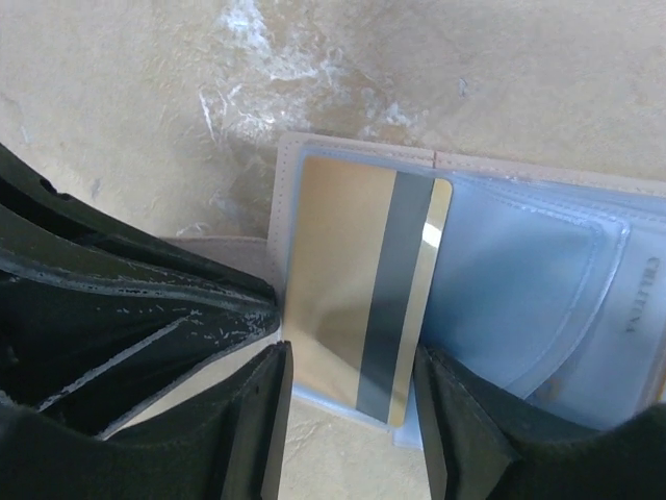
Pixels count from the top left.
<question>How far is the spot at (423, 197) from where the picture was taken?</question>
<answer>Looks like 14.6 centimetres.</answer>
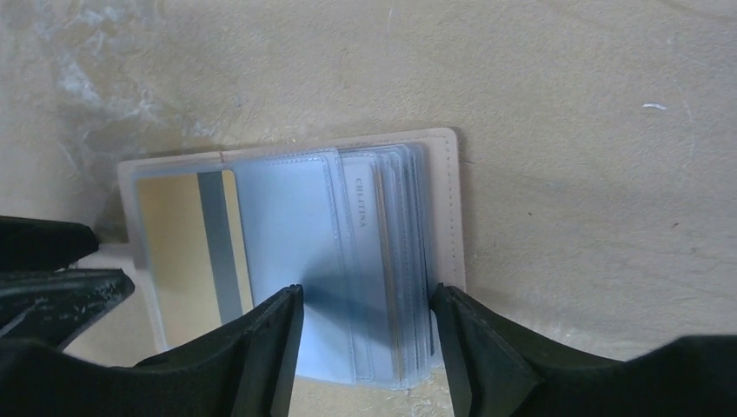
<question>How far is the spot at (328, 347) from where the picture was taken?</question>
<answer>Looks like 15.6 centimetres.</answer>
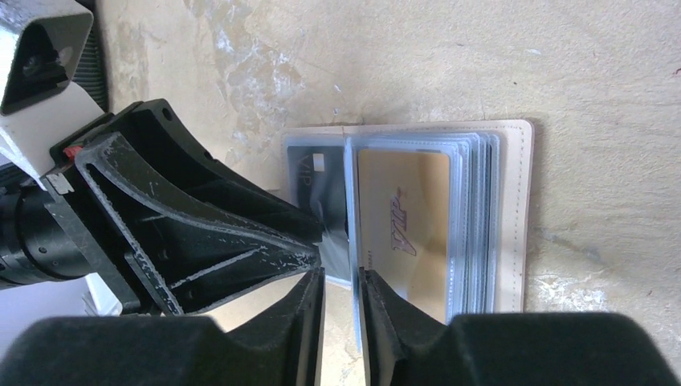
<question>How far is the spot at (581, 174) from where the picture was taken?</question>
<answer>Looks like 13.6 centimetres.</answer>
